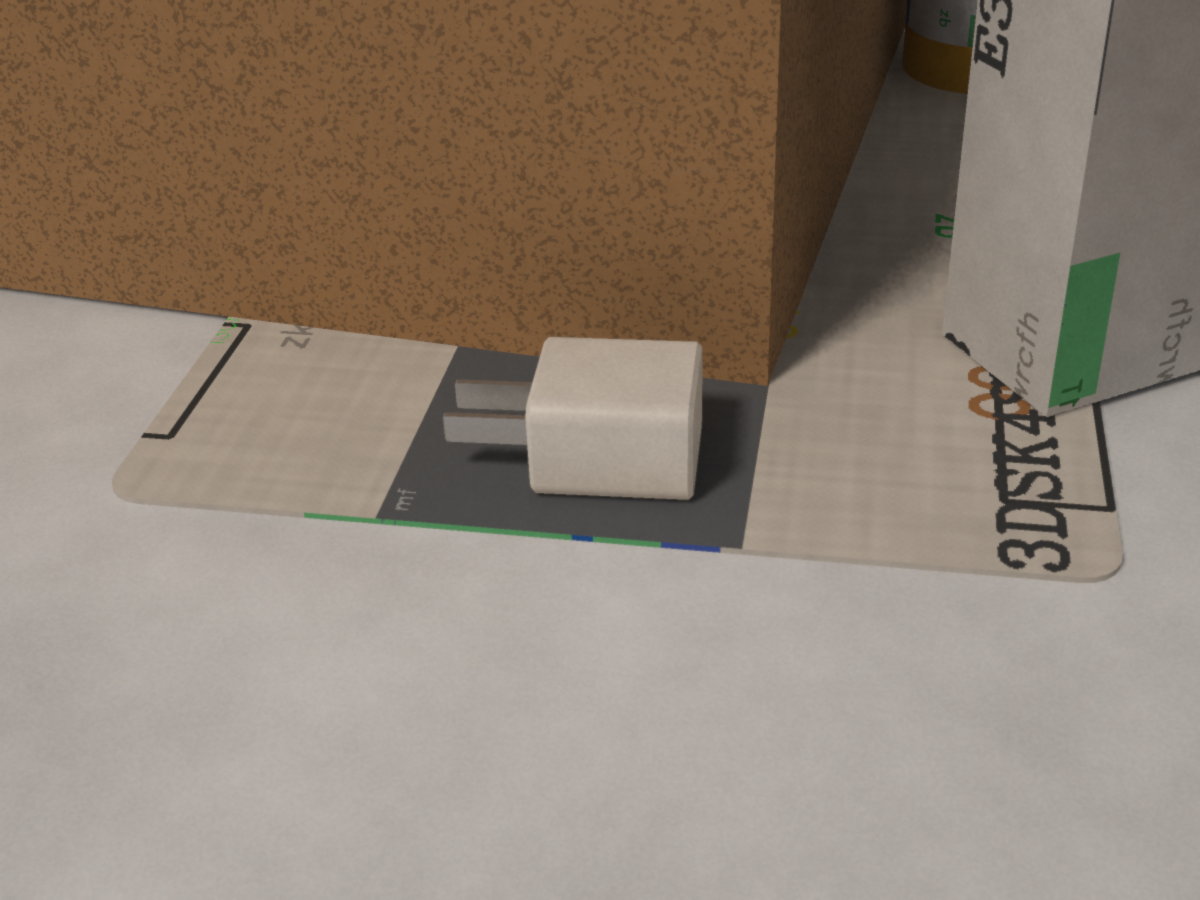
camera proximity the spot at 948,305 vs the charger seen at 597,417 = The charger seen at 597,417.
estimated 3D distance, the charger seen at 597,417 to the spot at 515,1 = 8.7 cm.
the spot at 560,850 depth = 24.9 cm.
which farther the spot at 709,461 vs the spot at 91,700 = The spot at 709,461.
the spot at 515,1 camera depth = 32.2 cm.
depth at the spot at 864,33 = 43.7 cm.
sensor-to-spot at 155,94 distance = 36.0 cm.
